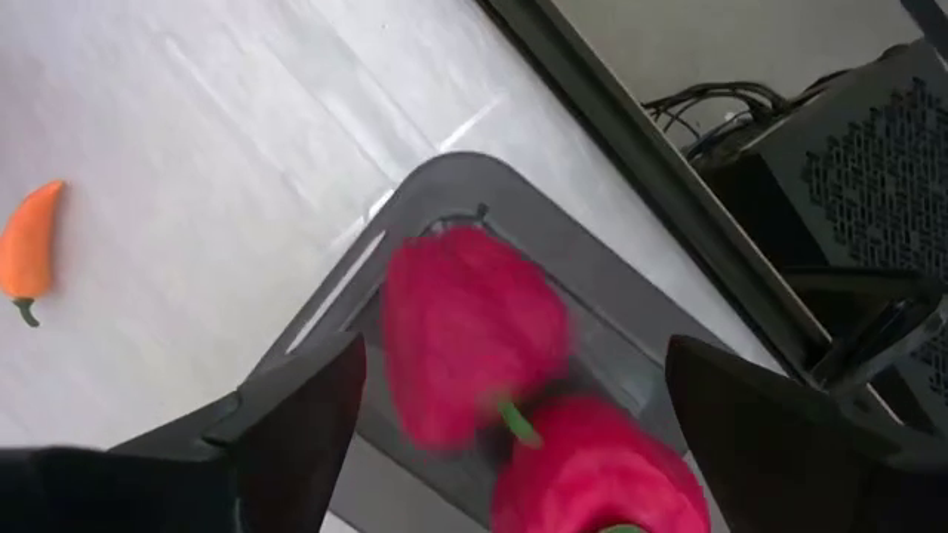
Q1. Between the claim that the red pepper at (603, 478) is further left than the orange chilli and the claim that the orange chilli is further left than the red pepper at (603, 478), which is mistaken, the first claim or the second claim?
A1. The first claim

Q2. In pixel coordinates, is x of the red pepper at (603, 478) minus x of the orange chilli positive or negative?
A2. Positive

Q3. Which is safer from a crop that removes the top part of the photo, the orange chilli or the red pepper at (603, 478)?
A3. The red pepper

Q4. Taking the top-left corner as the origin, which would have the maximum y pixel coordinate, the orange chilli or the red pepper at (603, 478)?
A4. The red pepper

